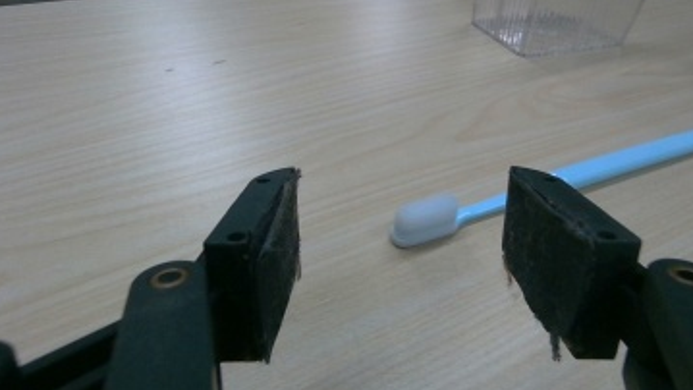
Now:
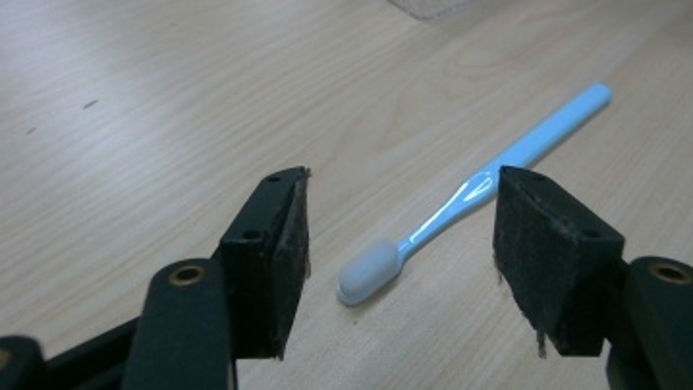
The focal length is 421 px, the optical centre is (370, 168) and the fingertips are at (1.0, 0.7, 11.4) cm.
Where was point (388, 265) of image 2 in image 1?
[446, 220]
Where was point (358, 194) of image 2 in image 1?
[429, 167]
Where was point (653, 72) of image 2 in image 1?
out of view
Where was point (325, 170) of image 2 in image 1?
[401, 144]
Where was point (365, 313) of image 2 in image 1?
[414, 257]
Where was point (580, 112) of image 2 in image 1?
[670, 149]
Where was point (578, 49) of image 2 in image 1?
[679, 104]
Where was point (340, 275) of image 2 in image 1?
[398, 214]
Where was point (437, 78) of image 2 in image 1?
[526, 99]
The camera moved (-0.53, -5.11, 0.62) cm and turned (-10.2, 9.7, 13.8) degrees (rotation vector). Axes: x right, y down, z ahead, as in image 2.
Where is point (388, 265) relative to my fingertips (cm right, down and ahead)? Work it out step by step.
Same point in image 1: (446, 220)
Lens distortion: small
Without the rotation = (446, 220) rotated by (10.2, -9.7, -13.8) degrees = (375, 134)
Parallax in y = 134 − 265 = -131 px
Pixels from centre = 134 − 168 = -34 px
Depth = (focal length × move down − pixels from centre × move ahead) / parallax = (421 × (-5.11) − (-34) × 0.62) / (-131) = (-2151.31 − (-21.08)) / (-131) = -2130.23 / (-131) = 16.3 cm
Right of the camera = (x − centre x) × depth / focal length = (388 − 370) × 16.3 / 421 = 0.7 cm
Down from the camera = (y − centre y) × depth / focal length = (265 − 168) × 16.3 / 421 = 3.8 cm
From the fingertips = (right, down, depth) − fingertips = (0.7, 3.8, 16.3) − (1.0, 0.7, 11.4) = (-0.3, 3.1, 4.9) cm
Between the fingers? no
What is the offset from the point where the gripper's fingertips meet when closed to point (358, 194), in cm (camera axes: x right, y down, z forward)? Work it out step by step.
Same point in image 1: (429, 167)
Lens distortion: small
Without the rotation = (429, 167) rotated by (10.2, -9.7, -13.8) degrees = (347, 86)
Parallax in y = 86 − 194 = -108 px
Pixels from centre = 86 − 168 = -82 px
Depth = (focal length × move down − pixels from centre × move ahead) / parallax = (421 × (-5.11) − (-82) × 0.62) / (-108) = (-2151.31 − (-50.84)) / (-108) = -2100.47 / (-108) = 19.4 cm
Right of the camera = (x − centre x) × depth / focal length = (358 − 370) × 19.4 / 421 = -0.6 cm
Down from the camera = (y − centre y) × depth / focal length = (194 − 168) × 19.4 / 421 = 1.2 cm
From the fingertips = (right, down, depth) − fingertips = (-0.6, 1.2, 19.4) − (1.0, 0.7, 11.4) = (-1.6, 0.5, 8.0) cm
Between the fingers? no
